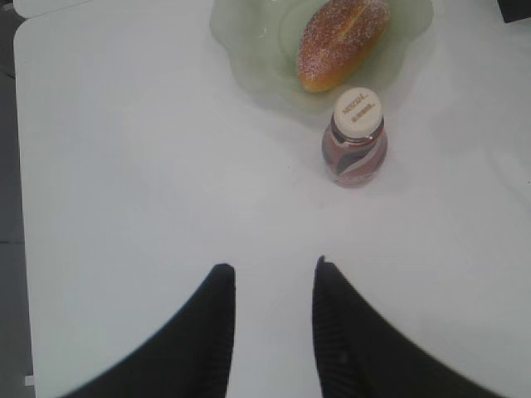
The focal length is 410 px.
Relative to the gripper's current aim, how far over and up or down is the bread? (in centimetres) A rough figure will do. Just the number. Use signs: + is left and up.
-7, 7
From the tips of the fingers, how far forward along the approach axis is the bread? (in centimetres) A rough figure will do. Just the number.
31
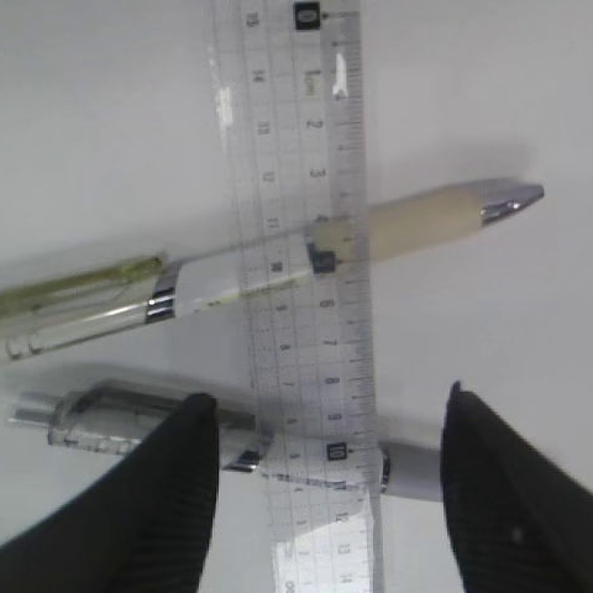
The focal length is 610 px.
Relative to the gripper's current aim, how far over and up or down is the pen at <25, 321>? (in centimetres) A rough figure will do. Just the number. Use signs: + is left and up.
7, 1
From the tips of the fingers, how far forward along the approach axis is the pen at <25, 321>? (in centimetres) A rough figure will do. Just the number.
2
